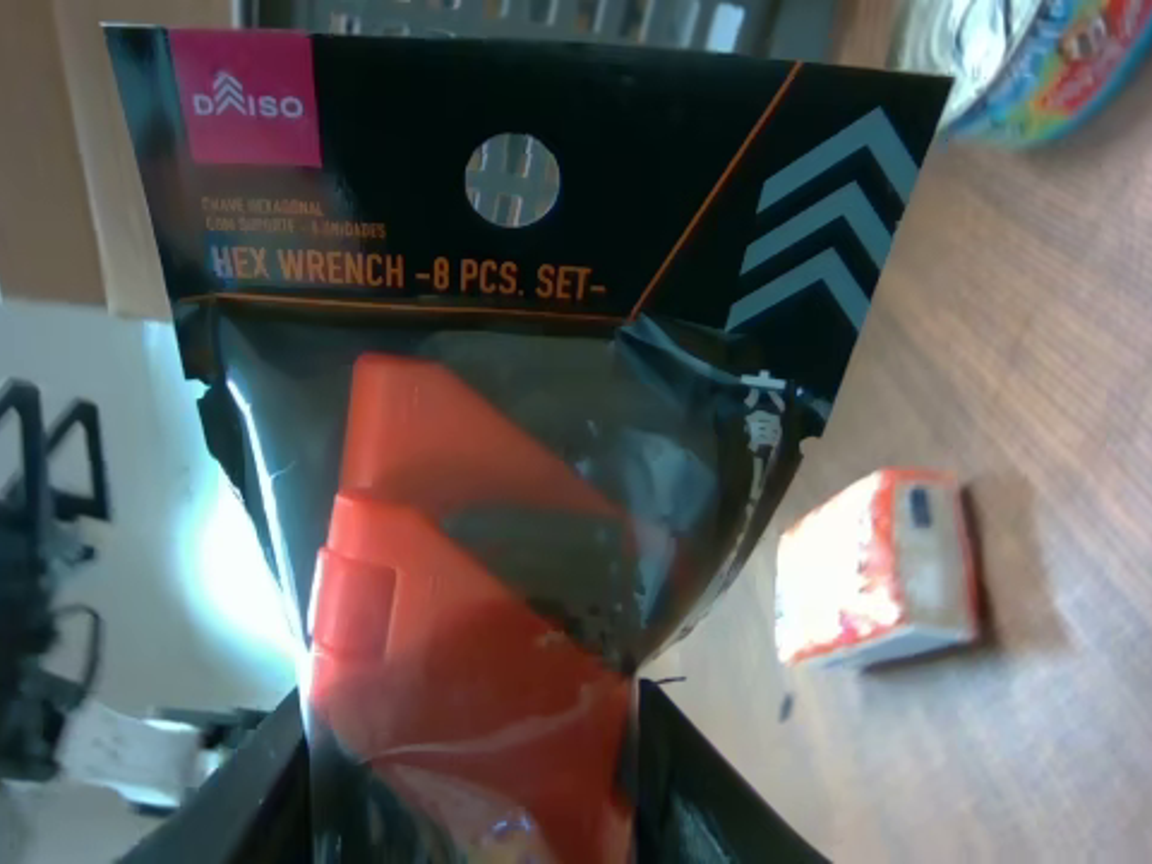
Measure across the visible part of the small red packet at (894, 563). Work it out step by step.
Actual size ≈ 6.6 cm
Opposite edges: (775, 586), (969, 549)
Size in the image = √((969 − 775)² + (586 − 549)²) = 197 px
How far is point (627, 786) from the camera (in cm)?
7.9
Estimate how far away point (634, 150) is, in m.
0.079
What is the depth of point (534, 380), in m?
0.088
